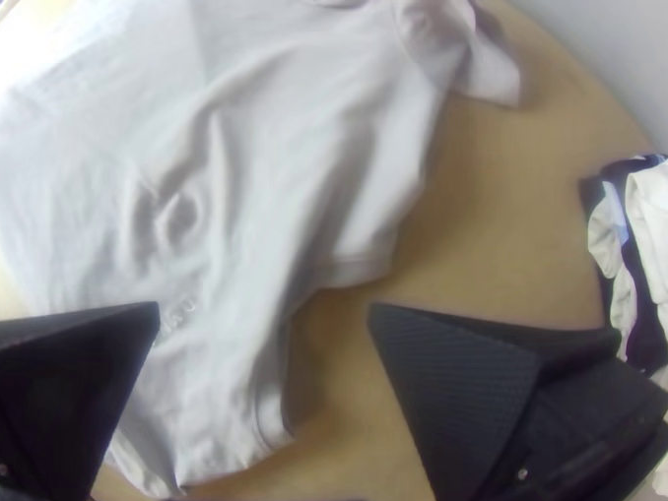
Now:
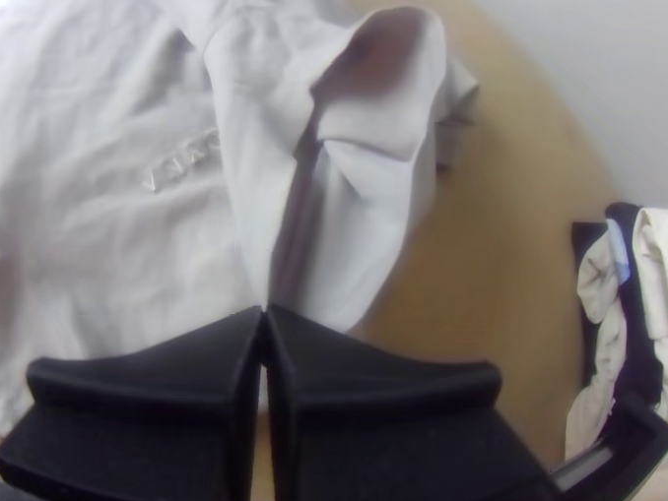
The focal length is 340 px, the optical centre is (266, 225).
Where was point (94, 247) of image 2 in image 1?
[176, 289]
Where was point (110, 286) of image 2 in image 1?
[193, 313]
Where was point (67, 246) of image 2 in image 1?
[158, 291]
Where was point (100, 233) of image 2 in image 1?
[178, 279]
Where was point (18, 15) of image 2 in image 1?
[57, 112]
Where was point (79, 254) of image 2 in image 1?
[167, 295]
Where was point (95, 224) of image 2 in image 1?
[173, 273]
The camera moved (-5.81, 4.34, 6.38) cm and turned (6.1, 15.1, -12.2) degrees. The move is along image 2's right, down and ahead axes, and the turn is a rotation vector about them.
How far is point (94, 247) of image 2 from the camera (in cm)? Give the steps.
In image 1: (176, 289)
Lens distortion: too large to triangulate
Depth by eye ≈ 17.3 cm
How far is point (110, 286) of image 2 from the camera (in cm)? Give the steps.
In image 1: (193, 313)
Lens distortion: too large to triangulate
Depth by eye ≈ 16.9 cm
